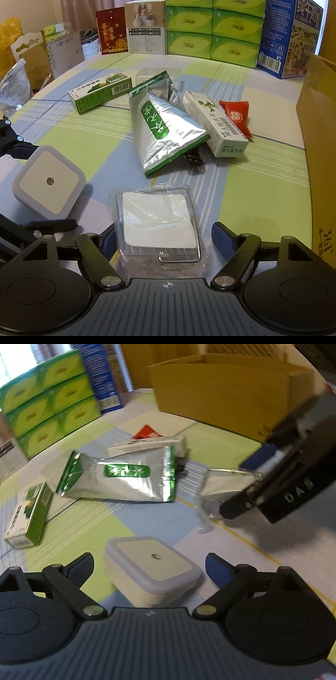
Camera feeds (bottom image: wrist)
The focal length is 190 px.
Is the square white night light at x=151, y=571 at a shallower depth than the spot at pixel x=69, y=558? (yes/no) yes
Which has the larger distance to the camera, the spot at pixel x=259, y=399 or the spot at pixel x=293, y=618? the spot at pixel x=259, y=399
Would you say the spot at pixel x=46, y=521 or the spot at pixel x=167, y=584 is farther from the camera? the spot at pixel x=46, y=521
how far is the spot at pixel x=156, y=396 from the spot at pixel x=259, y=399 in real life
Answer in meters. about 0.279 meters
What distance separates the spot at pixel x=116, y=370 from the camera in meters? about 0.518 meters
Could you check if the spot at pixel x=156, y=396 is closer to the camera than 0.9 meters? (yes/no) yes
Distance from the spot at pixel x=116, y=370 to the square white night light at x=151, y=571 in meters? about 0.679 meters
